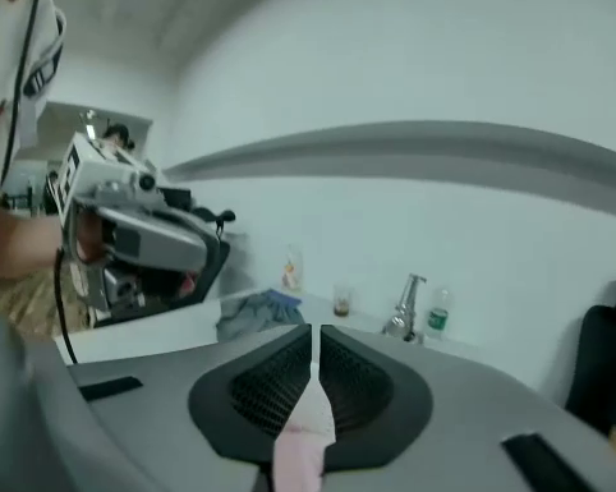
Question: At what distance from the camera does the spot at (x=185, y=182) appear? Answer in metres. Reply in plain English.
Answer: Somewhere near 1.89 meters.

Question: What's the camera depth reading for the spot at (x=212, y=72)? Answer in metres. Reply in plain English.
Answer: Roughly 1.22 meters from the viewpoint.

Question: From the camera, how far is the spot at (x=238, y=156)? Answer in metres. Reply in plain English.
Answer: That's 1.26 meters.

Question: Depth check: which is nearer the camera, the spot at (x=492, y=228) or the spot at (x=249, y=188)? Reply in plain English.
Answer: The spot at (x=492, y=228) is the nearer one.

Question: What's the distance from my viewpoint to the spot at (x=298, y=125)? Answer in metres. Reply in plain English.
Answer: 0.74 meters from the camera.

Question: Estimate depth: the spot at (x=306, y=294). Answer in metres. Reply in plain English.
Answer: Looks like 0.98 meters.

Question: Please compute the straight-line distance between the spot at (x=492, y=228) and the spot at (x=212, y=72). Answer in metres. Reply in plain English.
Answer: I get 2.19 meters.

